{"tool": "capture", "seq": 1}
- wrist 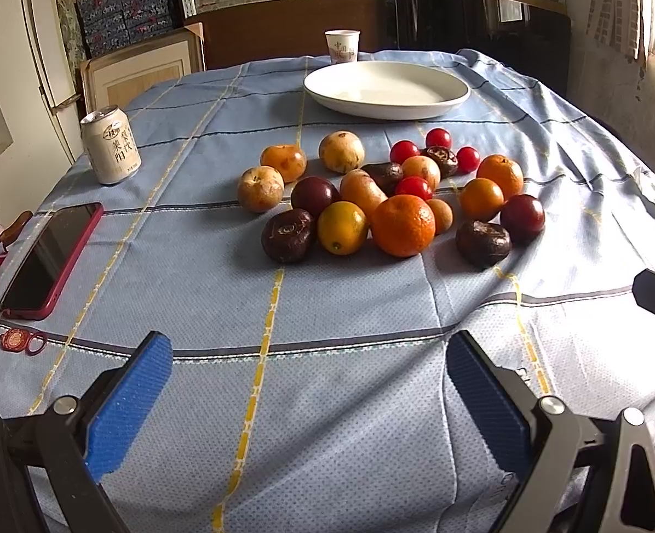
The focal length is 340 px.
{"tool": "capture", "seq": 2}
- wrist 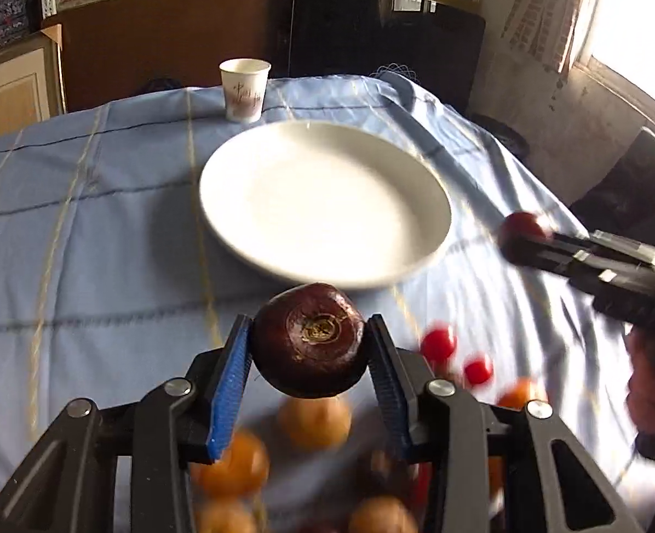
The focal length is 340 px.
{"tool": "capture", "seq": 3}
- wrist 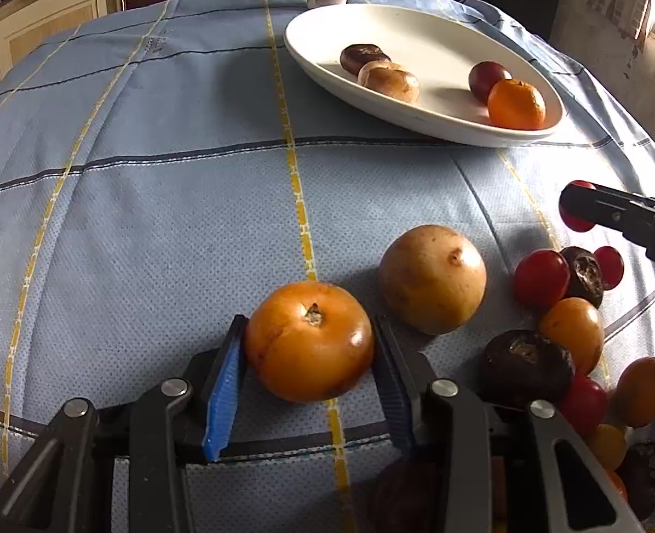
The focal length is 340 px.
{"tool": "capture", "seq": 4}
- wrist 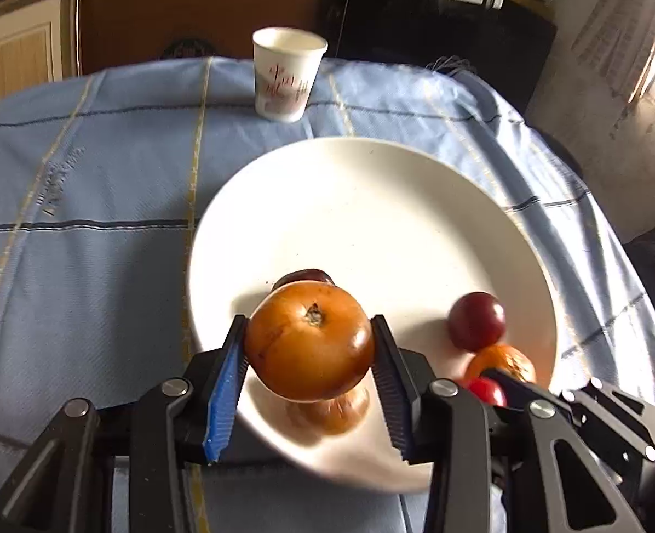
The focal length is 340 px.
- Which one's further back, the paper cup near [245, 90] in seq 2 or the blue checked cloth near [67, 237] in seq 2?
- the paper cup
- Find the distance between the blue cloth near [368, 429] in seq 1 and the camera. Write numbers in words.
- fourteen centimetres
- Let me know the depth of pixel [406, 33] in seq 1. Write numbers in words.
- one hundred seventeen centimetres
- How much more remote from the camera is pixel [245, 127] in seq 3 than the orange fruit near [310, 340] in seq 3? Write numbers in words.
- ten centimetres
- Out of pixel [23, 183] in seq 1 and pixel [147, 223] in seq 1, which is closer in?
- pixel [147, 223] in seq 1
